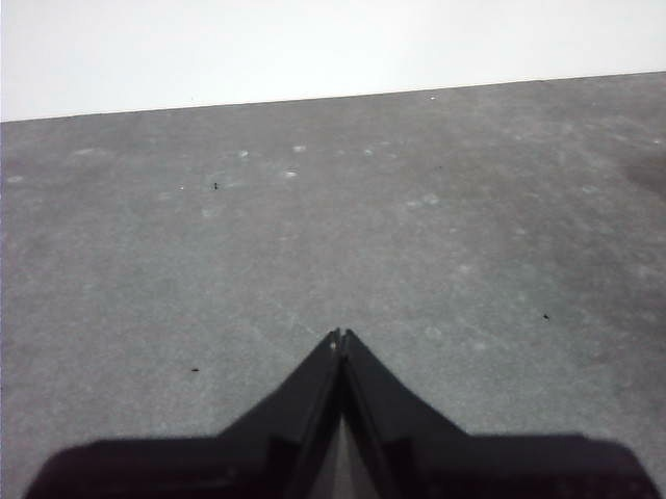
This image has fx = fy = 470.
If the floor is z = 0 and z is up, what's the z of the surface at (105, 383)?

0 millimetres.

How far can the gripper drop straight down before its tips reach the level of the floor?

111 millimetres.

